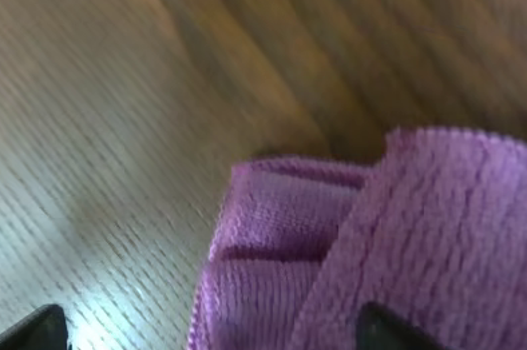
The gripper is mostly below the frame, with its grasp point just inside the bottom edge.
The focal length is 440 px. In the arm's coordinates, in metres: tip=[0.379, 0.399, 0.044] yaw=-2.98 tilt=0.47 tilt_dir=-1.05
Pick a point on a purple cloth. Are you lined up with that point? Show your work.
Purple cloth: at (475, 233)
Where the gripper would land: (219, 310)
Gap right in the picture ~ 0.062 m
Gap up in the picture ~ 0.021 m
Picture right, in the arm's axes = (cos(yaw), sin(yaw)) = (cos(-2.98), sin(-2.98)) = (-0.987, -0.161)
Picture up, in the arm's axes = (-sin(yaw), cos(yaw)) = (0.161, -0.987)
Move = gap right * picture right + gap up * picture up = 0.062 * (-0.987, -0.161) + 0.021 * (0.161, -0.987) = (-0.058, -0.031) m
Goal = tip + move = (0.379, 0.399) + (-0.058, -0.031) = (0.321, 0.368) m
Distance to move = sqrt((-0.058)**2 + (-0.031)**2) = 0.066 m
Lined up (within 0.02 m)? 0.066 >= 0.02, so no
